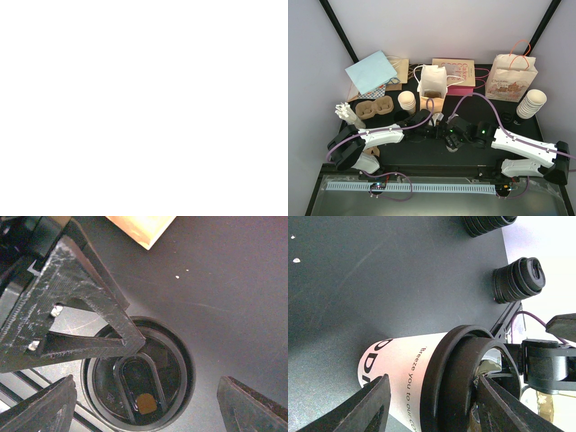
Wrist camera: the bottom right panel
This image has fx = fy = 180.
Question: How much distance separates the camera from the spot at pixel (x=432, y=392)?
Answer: 3.5 in

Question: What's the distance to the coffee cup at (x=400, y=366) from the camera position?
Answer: 4.5 in

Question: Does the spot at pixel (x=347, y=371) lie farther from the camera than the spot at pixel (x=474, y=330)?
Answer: yes

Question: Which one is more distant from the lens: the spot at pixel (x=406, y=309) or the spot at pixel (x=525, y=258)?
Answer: the spot at pixel (x=525, y=258)

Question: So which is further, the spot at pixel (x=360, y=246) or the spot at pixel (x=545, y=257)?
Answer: the spot at pixel (x=545, y=257)

